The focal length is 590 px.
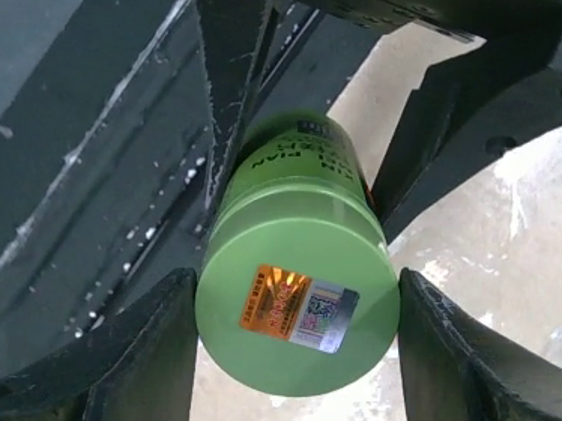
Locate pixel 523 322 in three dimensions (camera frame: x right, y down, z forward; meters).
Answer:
(0.134, 0.062, 0.319)

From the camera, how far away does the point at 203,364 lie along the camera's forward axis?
0.34m

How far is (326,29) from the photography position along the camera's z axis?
1.095 ft

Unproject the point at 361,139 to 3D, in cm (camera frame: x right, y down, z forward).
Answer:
(4.5, -4.0, 33.1)

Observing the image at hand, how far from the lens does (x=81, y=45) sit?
339 millimetres

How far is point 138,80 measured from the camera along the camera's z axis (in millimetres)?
337

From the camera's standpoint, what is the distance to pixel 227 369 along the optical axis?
0.481 feet

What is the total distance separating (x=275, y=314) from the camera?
14.1cm

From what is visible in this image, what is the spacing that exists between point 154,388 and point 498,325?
0.866ft

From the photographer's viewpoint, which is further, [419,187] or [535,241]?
[535,241]

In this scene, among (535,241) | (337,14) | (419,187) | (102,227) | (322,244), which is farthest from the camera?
(102,227)

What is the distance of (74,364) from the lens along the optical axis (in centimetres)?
8.8

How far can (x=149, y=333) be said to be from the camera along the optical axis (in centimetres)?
10.1

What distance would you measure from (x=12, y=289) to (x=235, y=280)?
0.829ft

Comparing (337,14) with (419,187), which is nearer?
(419,187)

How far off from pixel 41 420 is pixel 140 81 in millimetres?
299

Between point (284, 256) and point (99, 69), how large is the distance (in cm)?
24.5

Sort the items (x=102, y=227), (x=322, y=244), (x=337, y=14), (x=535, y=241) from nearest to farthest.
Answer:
(x=322, y=244) < (x=337, y=14) < (x=535, y=241) < (x=102, y=227)

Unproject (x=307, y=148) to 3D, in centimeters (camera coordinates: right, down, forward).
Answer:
(0.8, -1.9, 18.2)

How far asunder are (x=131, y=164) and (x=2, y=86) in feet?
0.29

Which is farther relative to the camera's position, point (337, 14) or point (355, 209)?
point (337, 14)

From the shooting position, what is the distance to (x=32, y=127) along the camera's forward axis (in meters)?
0.34

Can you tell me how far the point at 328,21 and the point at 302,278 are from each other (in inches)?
9.16
